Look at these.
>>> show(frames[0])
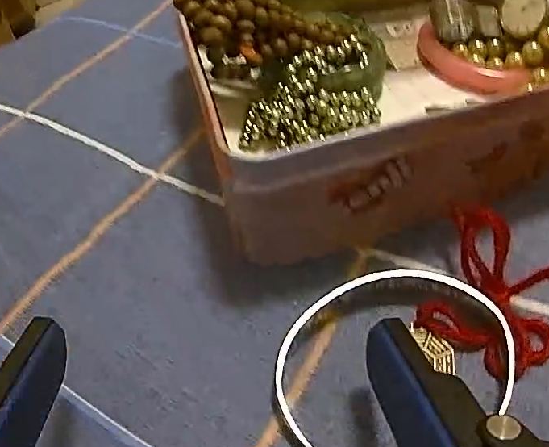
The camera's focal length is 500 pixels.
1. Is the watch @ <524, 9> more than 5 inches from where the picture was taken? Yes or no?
Yes
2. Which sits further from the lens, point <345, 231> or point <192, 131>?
I think point <192, 131>.
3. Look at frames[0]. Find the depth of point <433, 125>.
Roughly 5.4 inches from the viewpoint.
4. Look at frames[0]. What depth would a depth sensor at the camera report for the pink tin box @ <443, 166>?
The depth is 5.9 inches.
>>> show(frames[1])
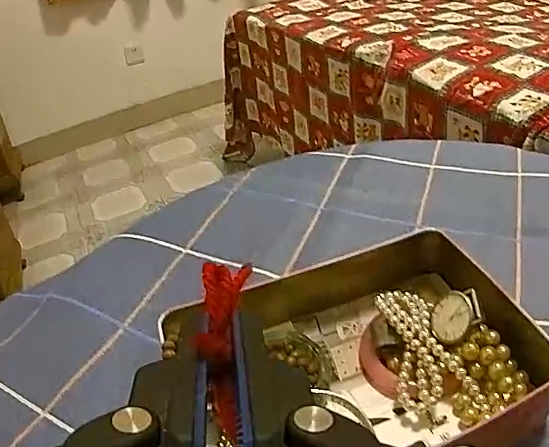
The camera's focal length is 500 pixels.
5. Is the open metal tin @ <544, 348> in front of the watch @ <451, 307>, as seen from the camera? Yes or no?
Yes
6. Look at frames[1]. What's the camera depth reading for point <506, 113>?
23.7 inches.
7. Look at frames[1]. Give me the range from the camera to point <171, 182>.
It's 71.3 inches away.
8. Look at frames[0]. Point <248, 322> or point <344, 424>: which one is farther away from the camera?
Point <248, 322> is further away.
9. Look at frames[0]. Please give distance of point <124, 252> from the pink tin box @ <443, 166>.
The distance is about 4.3 inches.
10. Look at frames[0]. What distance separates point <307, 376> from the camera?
Its depth is about 5.4 inches.
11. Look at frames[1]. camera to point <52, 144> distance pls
Depth: 84.5 inches.
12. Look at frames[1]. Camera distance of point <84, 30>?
Around 77.9 inches.
